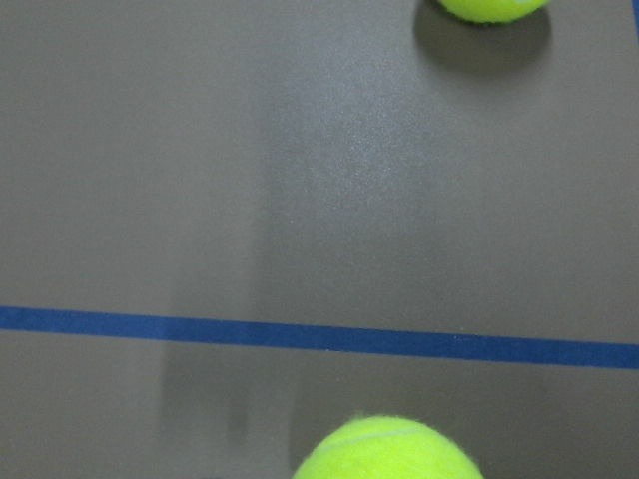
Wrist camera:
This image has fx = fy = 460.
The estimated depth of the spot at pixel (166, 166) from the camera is 8.7 inches.
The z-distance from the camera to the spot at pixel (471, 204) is 8.2 inches.
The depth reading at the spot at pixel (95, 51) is 9.5 inches.
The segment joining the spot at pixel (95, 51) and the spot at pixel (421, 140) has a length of 6.9 inches.
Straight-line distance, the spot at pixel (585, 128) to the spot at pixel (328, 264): 5.4 inches.
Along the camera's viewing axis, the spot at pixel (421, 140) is 8.6 inches out.
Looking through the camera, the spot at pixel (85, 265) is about 8.2 inches away.
